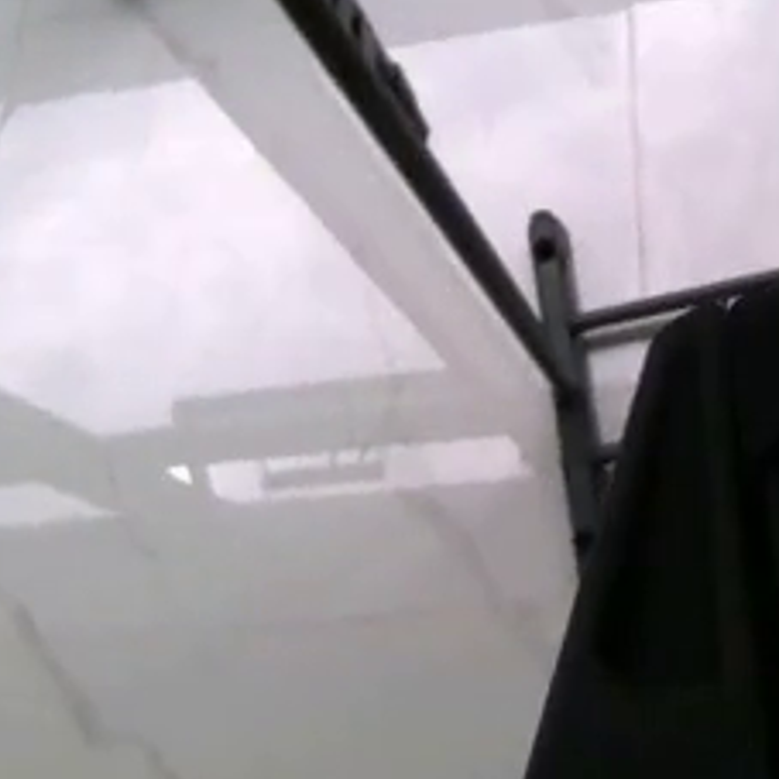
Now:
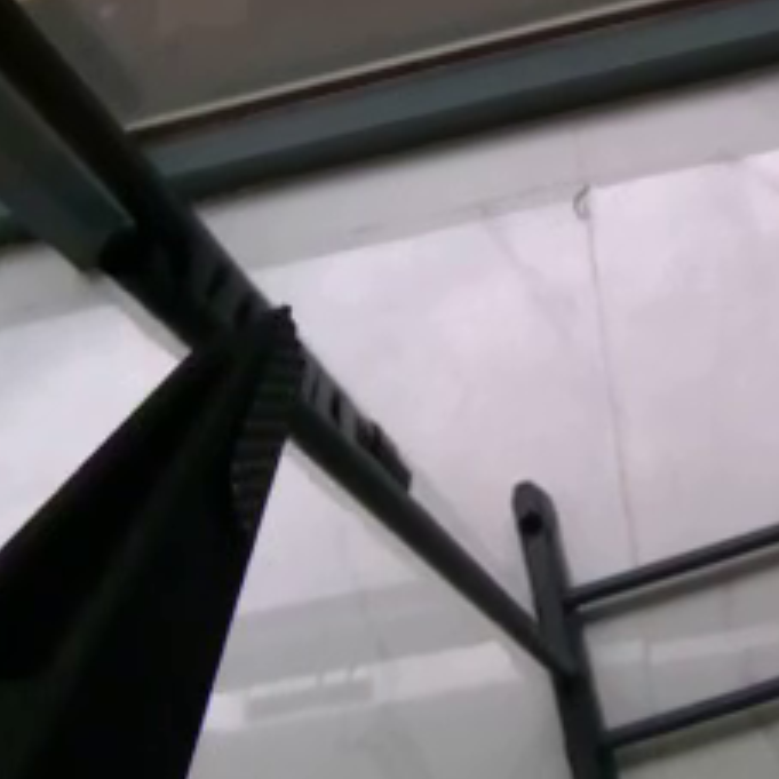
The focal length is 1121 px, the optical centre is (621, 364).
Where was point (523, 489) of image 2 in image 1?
[540, 217]
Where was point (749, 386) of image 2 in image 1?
[774, 136]
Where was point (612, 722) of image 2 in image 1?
[608, 438]
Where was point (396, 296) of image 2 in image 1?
[428, 29]
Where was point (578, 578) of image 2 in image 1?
[587, 304]
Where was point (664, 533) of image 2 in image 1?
[675, 271]
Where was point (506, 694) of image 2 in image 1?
[510, 409]
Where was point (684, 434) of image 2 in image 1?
[704, 178]
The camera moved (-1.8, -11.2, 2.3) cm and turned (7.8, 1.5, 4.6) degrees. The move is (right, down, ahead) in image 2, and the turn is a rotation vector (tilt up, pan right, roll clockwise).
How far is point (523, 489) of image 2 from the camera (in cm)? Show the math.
Same point in image 1: (540, 217)
Lens distortion: small
Without the rotation = (540, 217) rotated by (-7.8, -1.5, -4.6) degrees = (506, 378)
Shift in y = 378 - 489 = -111 px
Pixels from centre = 378 - 364 = 14 px
Depth = (focal length * move down - pixels from centre * move ahead) / shift = (1121 * (-11.2) - 14 * 2.3) / (-111) = (-12555.2 - 32.2) / (-111) = -12587.4 / (-111) = 113.4 cm
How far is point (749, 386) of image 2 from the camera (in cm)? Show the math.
Same point in image 1: (774, 136)
Lens distortion: small
Without the rotation = (774, 136) rotated by (-7.8, -1.5, -4.6) degrees = (729, 282)
Shift in y = 282 - 386 = -104 px
Pixels from centre = 282 - 364 = -82 px
Depth = (focal length * move down - pixels from centre * move ahead) / shift = (1121 * (-11.2) - (-82) * 2.3) / (-104) = (-12555.2 - (-188.6)) / (-104) = -12366.6 / (-104) = 118.9 cm
